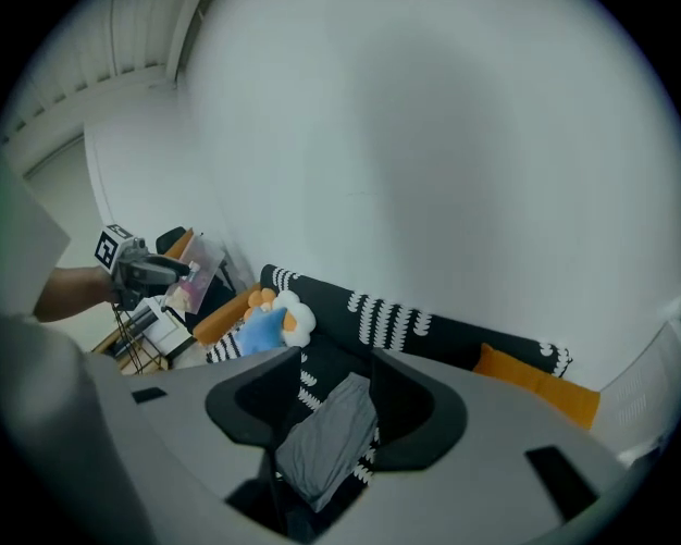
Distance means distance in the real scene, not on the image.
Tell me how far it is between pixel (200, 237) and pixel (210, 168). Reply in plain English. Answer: Roughly 63.1 centimeters in a straight line.
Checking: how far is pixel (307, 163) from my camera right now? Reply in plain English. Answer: Roughly 48.4 centimeters from the viewpoint.
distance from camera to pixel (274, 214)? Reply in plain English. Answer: About 76.1 centimeters from the camera.
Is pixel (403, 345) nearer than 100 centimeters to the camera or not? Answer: yes
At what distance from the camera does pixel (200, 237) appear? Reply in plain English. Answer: Its depth is about 104.1 centimeters.
